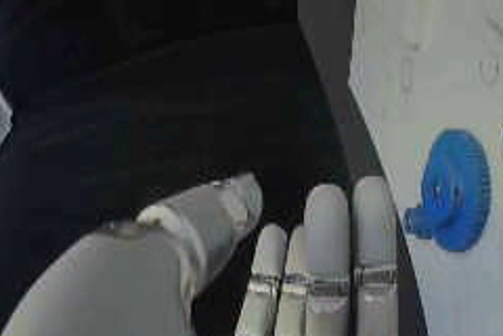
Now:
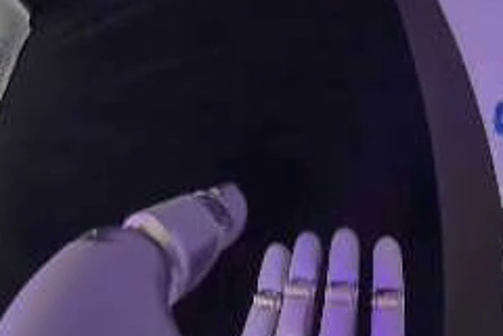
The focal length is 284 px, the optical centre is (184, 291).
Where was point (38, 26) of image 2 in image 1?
[18, 124]
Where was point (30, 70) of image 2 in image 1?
[8, 166]
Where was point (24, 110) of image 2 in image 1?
[0, 204]
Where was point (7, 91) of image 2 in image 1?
out of view
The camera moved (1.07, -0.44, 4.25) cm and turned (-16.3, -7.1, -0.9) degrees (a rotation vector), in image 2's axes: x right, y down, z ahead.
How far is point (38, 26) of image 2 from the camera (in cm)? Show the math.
Match in image 1: (18, 124)
Lens distortion: too large to triangulate
Depth by eye: about 131.9 cm
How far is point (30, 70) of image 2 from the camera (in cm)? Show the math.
Match in image 1: (8, 166)
Lens distortion: too large to triangulate
Depth by eye: about 124.2 cm
